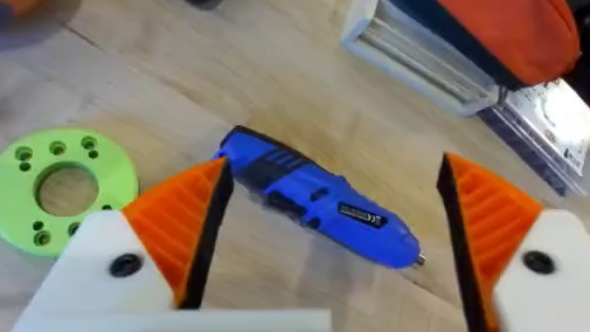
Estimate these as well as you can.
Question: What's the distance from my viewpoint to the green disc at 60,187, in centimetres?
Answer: 31.3 centimetres.

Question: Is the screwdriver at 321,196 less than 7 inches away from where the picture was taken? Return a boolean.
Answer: False

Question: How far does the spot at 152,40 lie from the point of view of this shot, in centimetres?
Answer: 36.7 centimetres.

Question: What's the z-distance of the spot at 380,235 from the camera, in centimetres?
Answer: 36.5 centimetres.

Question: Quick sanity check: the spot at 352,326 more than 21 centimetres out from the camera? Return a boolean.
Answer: True

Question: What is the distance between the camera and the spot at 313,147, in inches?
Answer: 16.1 inches.

